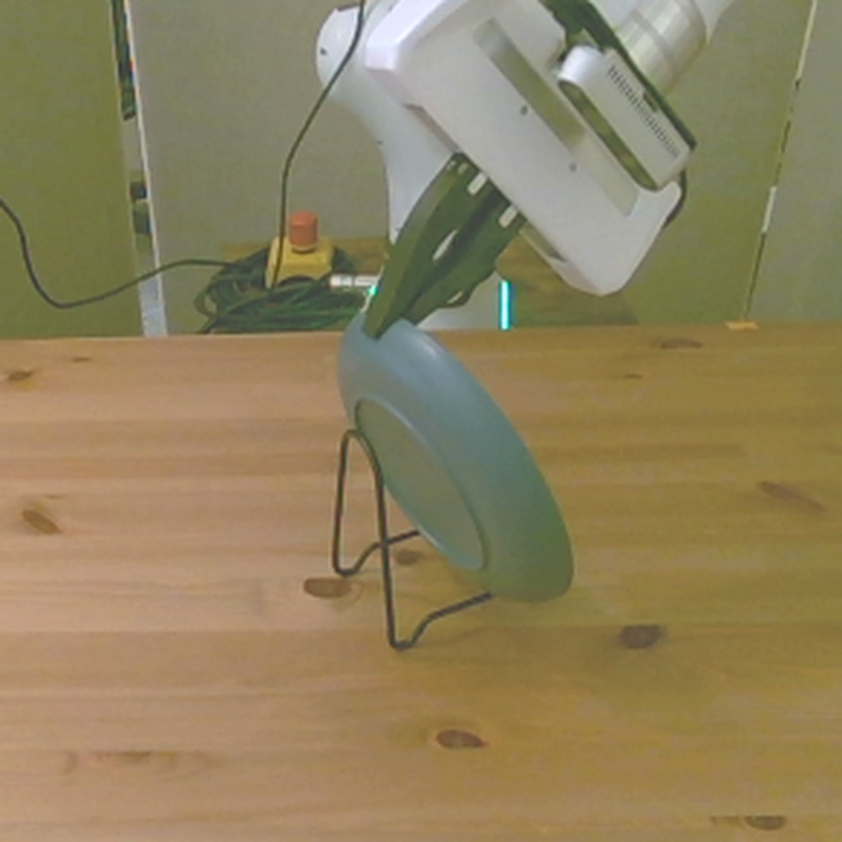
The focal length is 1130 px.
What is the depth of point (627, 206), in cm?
61.1
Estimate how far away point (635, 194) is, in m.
0.61
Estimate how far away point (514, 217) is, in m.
0.59
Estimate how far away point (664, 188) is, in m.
0.62
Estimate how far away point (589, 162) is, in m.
0.59
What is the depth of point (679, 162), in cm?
63.2
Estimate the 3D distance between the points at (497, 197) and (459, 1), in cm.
10.3
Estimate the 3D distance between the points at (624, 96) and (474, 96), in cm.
8.4
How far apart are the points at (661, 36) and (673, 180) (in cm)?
8.9
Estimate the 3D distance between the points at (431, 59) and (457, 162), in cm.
6.2
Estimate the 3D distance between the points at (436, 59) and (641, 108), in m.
0.12
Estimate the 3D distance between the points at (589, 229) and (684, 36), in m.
0.10
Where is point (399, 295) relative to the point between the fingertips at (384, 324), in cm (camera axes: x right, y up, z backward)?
0.6, 1.4, 1.4
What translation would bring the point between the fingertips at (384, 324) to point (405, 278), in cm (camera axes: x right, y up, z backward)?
0.9, 2.3, 1.2
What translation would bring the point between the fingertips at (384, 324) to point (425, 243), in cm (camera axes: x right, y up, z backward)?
1.9, 4.0, 1.5
